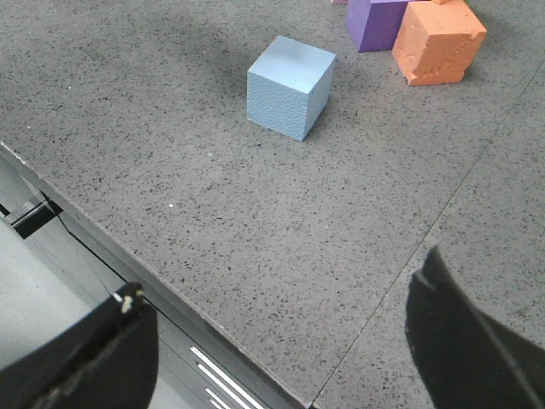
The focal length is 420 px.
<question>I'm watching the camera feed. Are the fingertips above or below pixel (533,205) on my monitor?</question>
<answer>Below</answer>
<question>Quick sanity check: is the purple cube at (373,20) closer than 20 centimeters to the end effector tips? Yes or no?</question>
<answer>No</answer>
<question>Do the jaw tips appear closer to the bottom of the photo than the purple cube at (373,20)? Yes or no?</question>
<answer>Yes</answer>
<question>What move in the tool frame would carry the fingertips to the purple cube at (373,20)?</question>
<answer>Right 10.5 centimeters, up 8.6 centimeters and forward 39.3 centimeters</answer>
